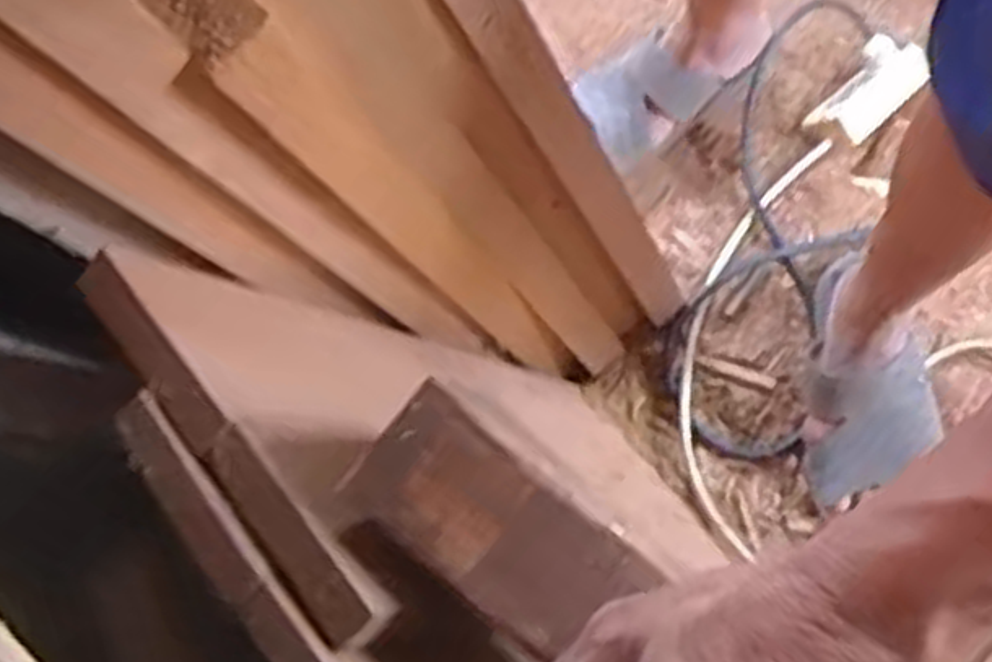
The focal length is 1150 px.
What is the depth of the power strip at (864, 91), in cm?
119.6
